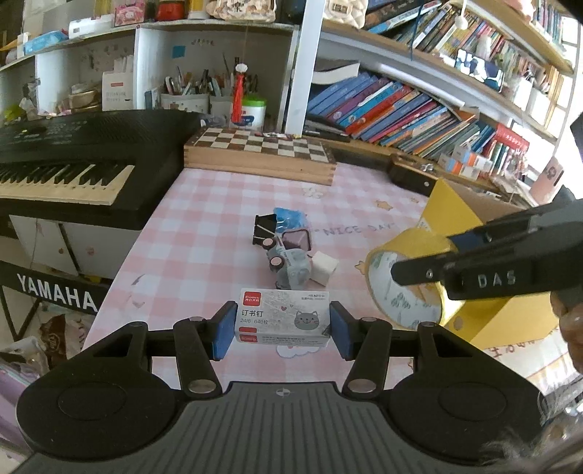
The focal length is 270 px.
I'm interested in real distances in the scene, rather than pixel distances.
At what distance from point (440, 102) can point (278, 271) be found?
0.696 m

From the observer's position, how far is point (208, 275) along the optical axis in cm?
29.1

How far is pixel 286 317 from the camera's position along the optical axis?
0.145 metres

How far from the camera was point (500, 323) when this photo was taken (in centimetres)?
21.6

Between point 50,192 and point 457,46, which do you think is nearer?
point 50,192

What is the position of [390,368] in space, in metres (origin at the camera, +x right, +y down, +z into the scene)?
(0.106, 0.123, 0.230)

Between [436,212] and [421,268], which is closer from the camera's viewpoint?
[421,268]

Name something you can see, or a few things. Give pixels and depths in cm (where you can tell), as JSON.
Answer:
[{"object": "black binder clip", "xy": [262, 227], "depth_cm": 32.6}, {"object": "chessboard box", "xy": [261, 153], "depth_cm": 47.1}, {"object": "small grey staple box", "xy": [282, 315], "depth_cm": 14.5}, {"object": "yellow box", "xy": [452, 211], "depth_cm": 30.3}, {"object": "tape roll", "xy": [405, 291]}, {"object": "grey toy", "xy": [291, 268], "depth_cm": 26.1}]

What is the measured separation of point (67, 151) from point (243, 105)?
1.410 ft

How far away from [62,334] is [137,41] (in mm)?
978

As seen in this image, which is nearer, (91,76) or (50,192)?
(50,192)

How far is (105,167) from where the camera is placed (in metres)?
0.413

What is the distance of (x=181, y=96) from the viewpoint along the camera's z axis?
633 mm

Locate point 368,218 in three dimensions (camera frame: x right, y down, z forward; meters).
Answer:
(0.147, -0.040, 0.442)

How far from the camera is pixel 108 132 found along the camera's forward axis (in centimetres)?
47.9

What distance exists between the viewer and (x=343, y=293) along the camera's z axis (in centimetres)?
30.1

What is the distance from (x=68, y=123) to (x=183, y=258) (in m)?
0.575

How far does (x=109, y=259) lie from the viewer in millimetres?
918
